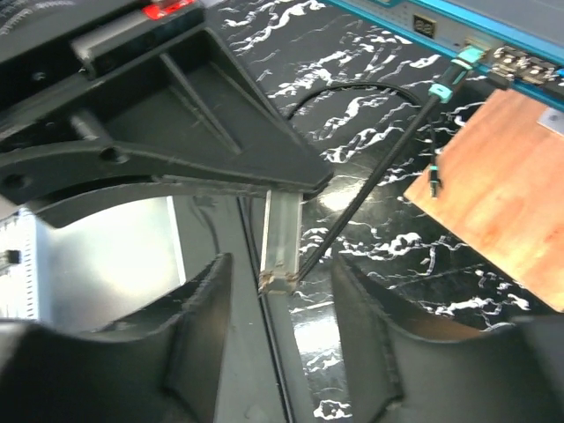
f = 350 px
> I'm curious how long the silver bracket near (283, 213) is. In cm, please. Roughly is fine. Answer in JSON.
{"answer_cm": 4}
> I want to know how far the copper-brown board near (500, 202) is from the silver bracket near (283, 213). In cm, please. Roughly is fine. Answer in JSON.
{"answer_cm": 40}
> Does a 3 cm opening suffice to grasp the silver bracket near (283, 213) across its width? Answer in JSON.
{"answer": true}
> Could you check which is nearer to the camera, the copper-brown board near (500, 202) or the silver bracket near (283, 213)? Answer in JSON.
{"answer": "silver bracket"}
